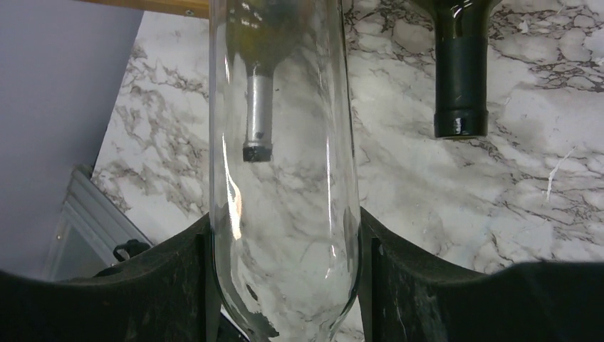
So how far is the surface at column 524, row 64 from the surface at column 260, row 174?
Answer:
Roughly 10 in in a straight line.
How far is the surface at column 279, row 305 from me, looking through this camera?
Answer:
4 in.
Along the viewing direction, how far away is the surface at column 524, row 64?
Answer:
Estimated at 9 in.
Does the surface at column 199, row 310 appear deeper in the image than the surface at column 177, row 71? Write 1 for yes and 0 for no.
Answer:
0
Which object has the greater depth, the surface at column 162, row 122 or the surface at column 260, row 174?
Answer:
That's the surface at column 162, row 122.
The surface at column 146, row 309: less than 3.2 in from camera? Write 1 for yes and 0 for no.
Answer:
1
